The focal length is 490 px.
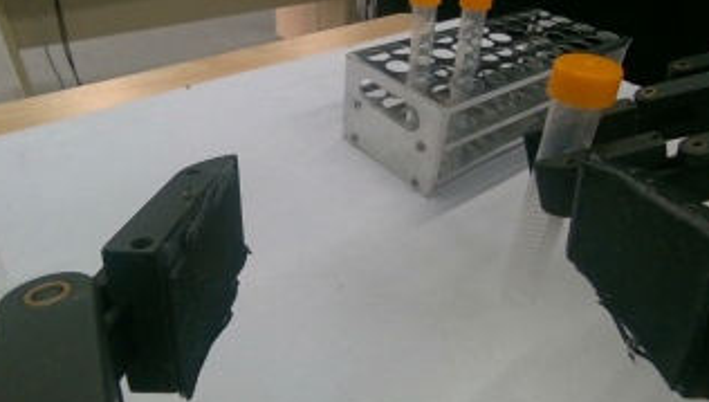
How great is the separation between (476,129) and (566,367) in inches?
6.51

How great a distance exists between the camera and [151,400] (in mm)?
224

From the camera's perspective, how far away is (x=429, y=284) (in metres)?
0.287

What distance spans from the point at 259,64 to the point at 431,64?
0.267 m

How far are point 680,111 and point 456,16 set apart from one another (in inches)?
56.51

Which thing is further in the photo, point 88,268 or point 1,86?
point 1,86

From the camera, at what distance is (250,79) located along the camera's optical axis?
0.483 meters

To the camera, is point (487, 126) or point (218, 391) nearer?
point (218, 391)

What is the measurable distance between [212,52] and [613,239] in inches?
90.87

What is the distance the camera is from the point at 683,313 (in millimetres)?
72

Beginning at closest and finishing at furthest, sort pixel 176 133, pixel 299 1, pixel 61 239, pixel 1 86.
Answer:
pixel 61 239, pixel 176 133, pixel 299 1, pixel 1 86

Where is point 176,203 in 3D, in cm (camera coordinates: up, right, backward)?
(0.0, -2.8, -7.8)

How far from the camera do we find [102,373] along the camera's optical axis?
0.052 meters

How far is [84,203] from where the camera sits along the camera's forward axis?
1.069 ft

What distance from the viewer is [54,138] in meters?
0.385

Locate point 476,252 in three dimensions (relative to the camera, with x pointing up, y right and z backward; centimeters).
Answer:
(-3.2, 7.7, -31.0)

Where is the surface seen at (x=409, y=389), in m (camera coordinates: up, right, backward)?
(-0.089, 0.026, -0.235)

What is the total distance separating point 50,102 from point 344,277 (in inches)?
14.42

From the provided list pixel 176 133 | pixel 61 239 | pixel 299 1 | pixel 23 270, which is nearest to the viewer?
pixel 23 270

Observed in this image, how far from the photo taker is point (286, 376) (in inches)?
9.33

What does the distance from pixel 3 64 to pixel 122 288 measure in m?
2.533

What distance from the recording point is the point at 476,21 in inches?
12.80

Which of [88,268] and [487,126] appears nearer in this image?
[88,268]
